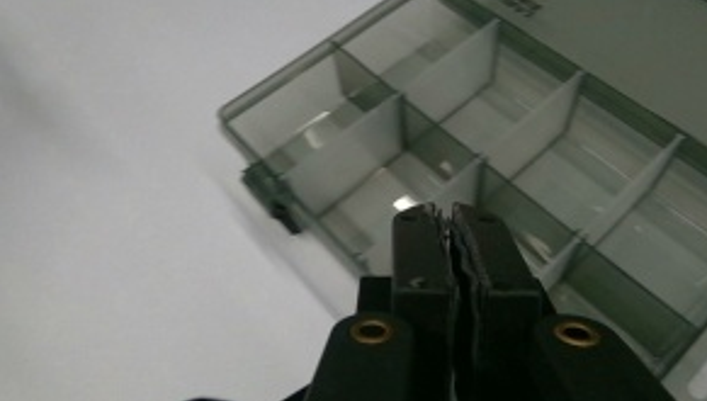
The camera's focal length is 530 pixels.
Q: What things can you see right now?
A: I can see a clear plastic compartment box, a pale surface and my black gripper fingers.
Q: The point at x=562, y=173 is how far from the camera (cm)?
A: 23.7 centimeters
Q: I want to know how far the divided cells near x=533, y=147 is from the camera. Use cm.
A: 23.3 centimeters
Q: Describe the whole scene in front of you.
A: A see-through plastic organizer with several compartments rests at an angle on a pale, plain surface. My black gripper fingers reach up from the bottom of the view, in front of part of the organizer. The left side of the surface is empty.
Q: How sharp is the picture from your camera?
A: Somewhat soft and blurry
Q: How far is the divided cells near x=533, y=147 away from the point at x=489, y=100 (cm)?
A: 4.3 centimeters
